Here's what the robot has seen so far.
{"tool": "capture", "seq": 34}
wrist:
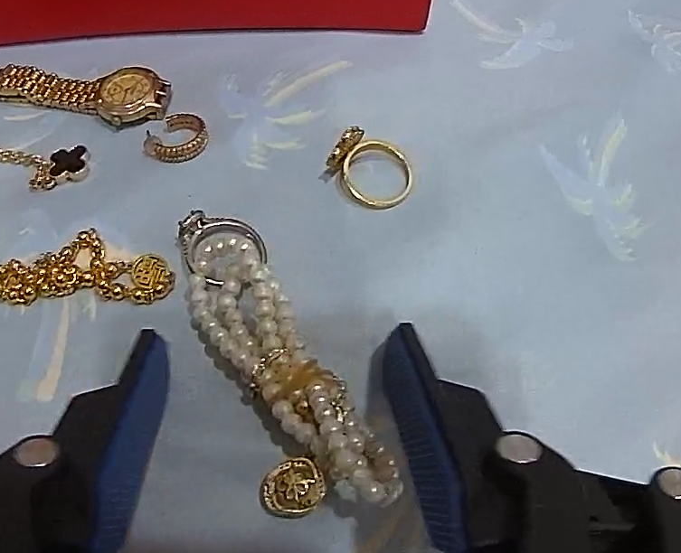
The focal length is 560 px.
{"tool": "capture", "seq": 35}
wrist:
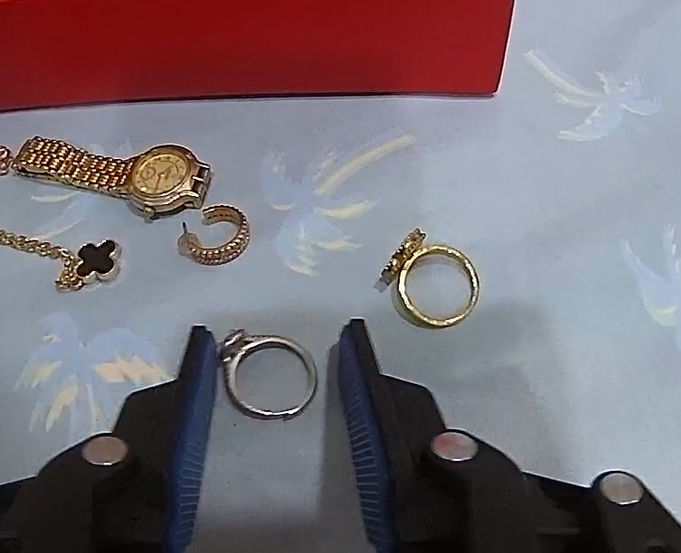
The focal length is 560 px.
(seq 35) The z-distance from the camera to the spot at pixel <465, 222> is 0.147m.
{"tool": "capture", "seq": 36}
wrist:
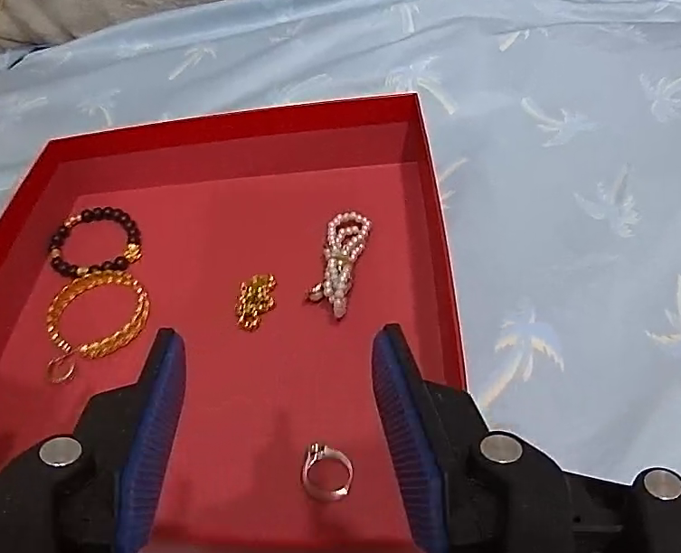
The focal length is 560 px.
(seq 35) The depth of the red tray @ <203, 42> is 0.153m.
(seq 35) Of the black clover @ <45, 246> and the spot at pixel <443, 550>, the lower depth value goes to the spot at pixel <443, 550>.
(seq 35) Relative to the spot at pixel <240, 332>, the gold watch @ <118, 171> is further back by 0.024m.
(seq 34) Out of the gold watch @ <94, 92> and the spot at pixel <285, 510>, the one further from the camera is the gold watch @ <94, 92>.
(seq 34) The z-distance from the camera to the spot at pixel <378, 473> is 0.109m.
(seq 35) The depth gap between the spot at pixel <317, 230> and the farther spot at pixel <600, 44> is 0.035m.
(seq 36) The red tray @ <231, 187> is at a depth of 0.343m.
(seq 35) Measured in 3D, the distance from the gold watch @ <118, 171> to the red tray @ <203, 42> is 0.047m.
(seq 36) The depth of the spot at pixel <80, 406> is 0.249m.
